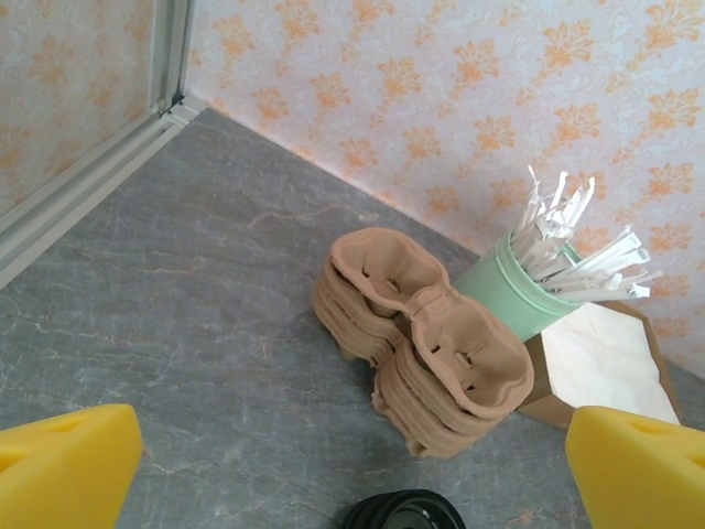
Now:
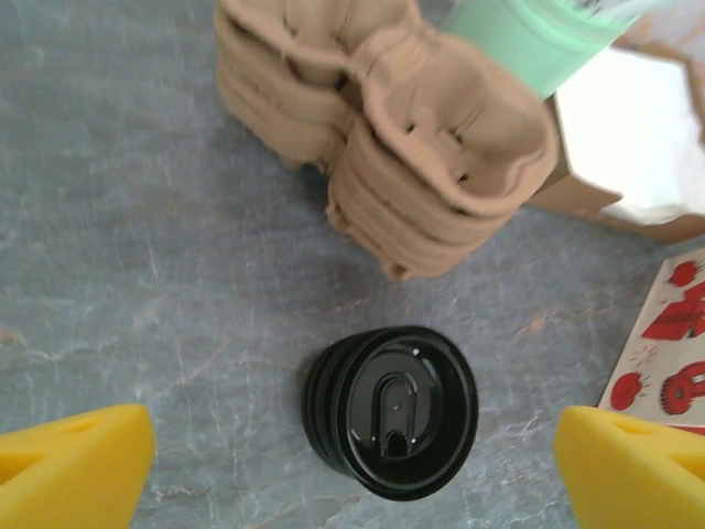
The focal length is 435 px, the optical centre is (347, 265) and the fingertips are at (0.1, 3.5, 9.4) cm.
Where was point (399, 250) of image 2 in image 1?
[422, 433]
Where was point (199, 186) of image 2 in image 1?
[284, 362]
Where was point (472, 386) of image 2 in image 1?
out of view
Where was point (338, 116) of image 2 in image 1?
[392, 336]
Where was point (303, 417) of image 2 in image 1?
out of view
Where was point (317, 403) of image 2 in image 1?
out of view
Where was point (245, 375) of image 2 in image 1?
[293, 514]
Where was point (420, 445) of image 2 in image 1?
out of view
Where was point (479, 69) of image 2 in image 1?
[484, 319]
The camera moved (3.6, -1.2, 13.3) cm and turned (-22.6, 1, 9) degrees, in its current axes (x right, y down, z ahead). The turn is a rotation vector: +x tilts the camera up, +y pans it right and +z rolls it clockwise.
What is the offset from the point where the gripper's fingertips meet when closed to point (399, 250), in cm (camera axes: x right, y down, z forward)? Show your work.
Match in image 1: (422, 433)
Lens distortion: small, but there's too little parallax to triangulate reliably
Depth ≈ 26.4 cm
Right of the camera = (x − centre x) × depth / focal length = (399 − 347) × 26.4 / 435 = 3.2 cm
Down from the camera = (y − centre y) × depth / focal length = (250 − 265) × 26.4 / 435 = -0.9 cm
Offset = (right, down, depth) − fingertips = (3.2, -0.9, 26.4) − (0.1, 3.5, 9.4) = (3.1, -4.4, 17.0) cm
Would closing now pinch that exact spot? no
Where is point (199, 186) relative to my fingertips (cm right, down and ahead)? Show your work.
Match in image 1: (284, 362)
Lens distortion: small
With the camera's turn undone = (284, 362) rotated by (22.6, -1, -9) degrees = (279, 198)
Shift in x = 279 − 199 = 80 px
Pixels from centre = 279 − 347 = -68 px
Depth = (focal length × move right − pixels from centre × move ahead) / shift = (435 × 3.6 − (-68) × 13.3) / 80 = (1566 − (-904.4)) / 80 = 2470.4 / 80 = 30.9 cm
Right of the camera = (x − centre x) × depth / focal length = (199 − 347) × 30.9 / 435 = -10.5 cm
Down from the camera = (y − centre y) × depth / focal length = (186 − 265) × 30.9 / 435 = -5.6 cm
Offset = (right, down, depth) − fingertips = (-10.5, -5.6, 30.9) − (0.1, 3.5, 9.4) = (-10.6, -9.1, 21.5) cm
Would closing now pinch that exact spot? no
